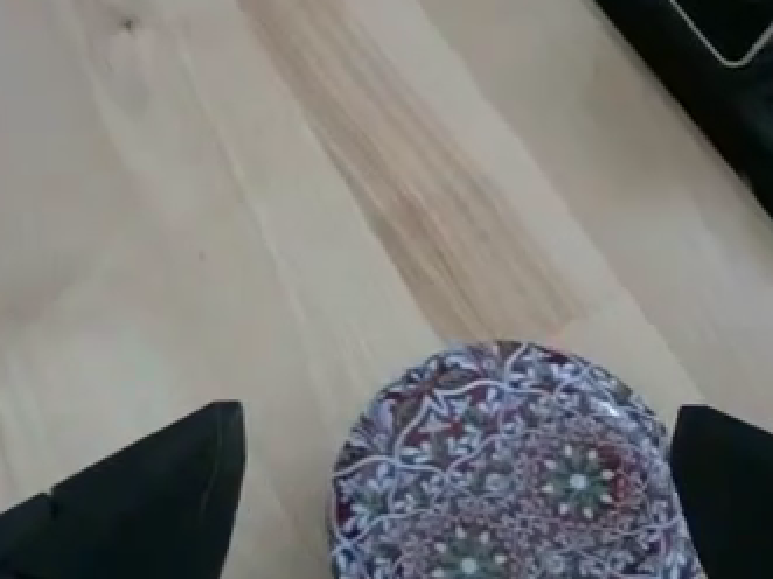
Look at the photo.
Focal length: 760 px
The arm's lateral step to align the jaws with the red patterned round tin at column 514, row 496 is 11 millimetres right.
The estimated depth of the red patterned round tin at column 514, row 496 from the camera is 123 millimetres.
